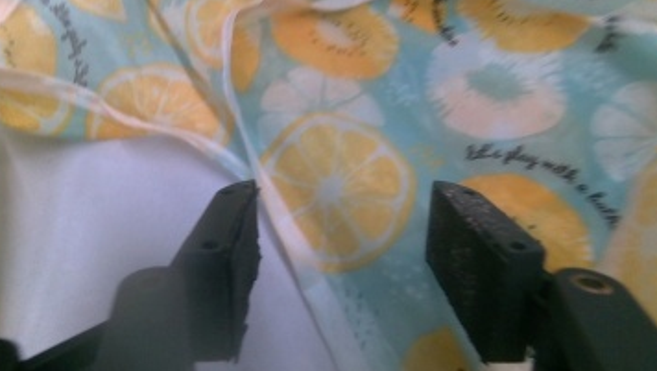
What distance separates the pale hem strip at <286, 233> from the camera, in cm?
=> Estimated at 12.0 cm.
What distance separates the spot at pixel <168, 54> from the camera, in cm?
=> Estimated at 14.4 cm.
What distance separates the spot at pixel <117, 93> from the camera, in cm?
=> Estimated at 13.6 cm.
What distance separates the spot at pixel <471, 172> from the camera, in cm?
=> Estimated at 13.0 cm.
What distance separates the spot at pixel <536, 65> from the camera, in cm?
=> Estimated at 14.2 cm.
